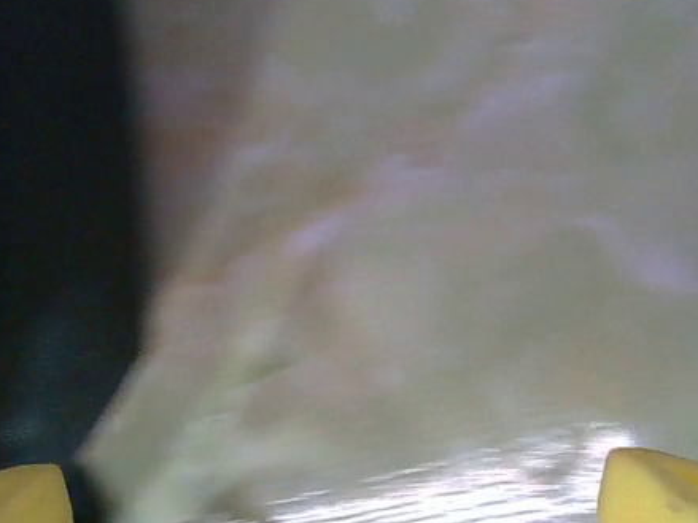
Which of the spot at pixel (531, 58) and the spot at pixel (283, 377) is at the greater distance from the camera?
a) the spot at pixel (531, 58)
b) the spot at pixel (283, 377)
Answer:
b
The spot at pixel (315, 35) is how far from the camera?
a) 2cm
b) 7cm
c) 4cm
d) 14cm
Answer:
d
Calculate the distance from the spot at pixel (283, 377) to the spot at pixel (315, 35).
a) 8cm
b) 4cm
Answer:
a
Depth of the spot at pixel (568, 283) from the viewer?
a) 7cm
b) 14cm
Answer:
b
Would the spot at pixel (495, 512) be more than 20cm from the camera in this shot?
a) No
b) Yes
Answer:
a
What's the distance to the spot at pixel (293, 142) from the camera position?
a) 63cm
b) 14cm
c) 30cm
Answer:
b
